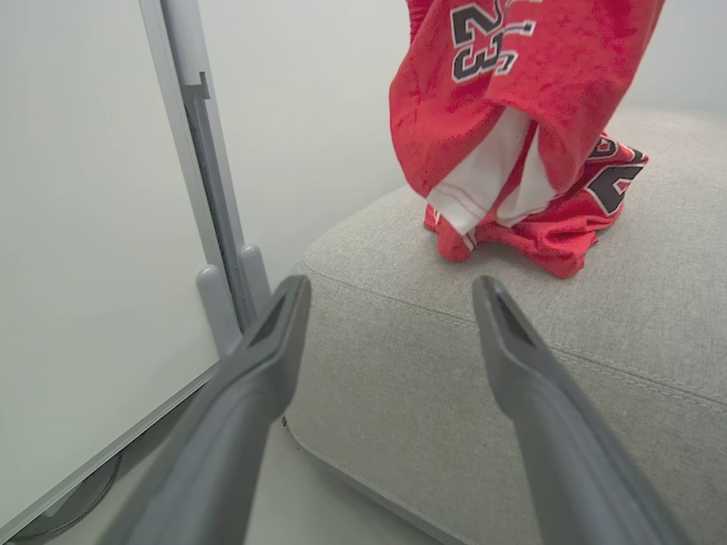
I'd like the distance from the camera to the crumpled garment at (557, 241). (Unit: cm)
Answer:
Approx. 32.2 cm
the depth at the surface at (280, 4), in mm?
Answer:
Approx. 637 mm
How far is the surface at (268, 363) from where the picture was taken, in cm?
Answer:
Approx. 8.1 cm
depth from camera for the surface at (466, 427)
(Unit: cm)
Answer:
Approx. 32.4 cm
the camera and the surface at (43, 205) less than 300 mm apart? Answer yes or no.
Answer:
No
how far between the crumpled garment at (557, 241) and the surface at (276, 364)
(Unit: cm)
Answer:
Approx. 29.7 cm
